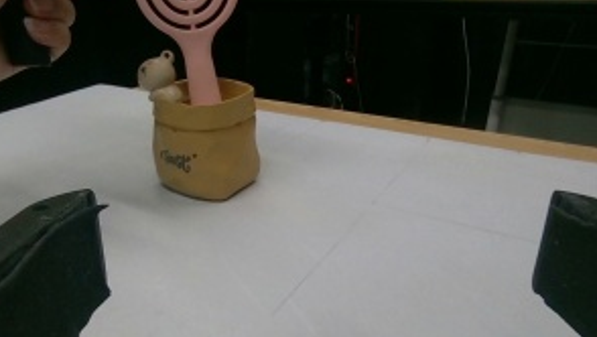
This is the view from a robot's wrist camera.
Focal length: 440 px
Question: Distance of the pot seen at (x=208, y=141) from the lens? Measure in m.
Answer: 0.312

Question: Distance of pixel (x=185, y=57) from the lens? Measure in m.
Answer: 0.321

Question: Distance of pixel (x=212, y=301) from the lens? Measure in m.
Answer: 0.231

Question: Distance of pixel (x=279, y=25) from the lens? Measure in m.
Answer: 1.603

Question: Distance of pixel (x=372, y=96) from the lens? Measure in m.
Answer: 1.860

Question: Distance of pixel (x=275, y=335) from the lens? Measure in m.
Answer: 0.208

